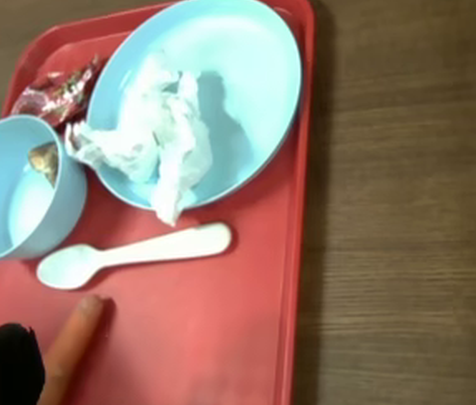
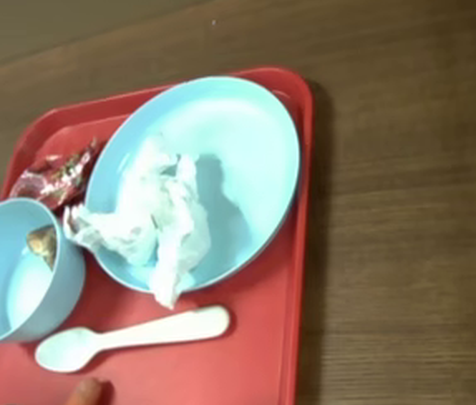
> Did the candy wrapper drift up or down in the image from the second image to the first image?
Up
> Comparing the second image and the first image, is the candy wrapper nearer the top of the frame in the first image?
Yes
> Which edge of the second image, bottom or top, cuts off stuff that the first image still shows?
Bottom
